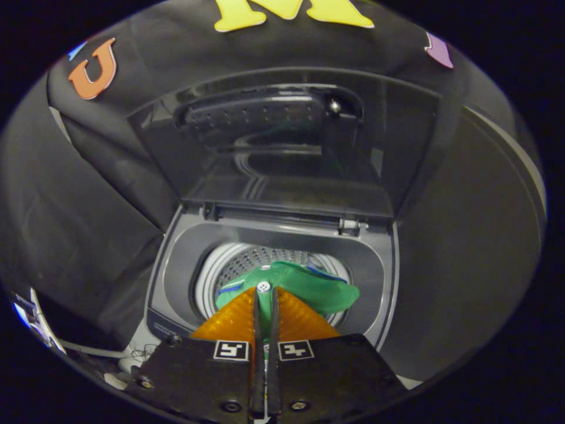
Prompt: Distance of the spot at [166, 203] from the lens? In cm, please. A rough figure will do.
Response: 89 cm

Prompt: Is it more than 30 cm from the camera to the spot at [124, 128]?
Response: yes

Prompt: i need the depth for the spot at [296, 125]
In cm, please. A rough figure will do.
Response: 18 cm

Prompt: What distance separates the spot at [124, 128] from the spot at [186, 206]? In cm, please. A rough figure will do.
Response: 51 cm

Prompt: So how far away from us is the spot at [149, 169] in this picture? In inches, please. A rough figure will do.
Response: 26 in

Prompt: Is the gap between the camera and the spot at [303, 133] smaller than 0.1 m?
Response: no

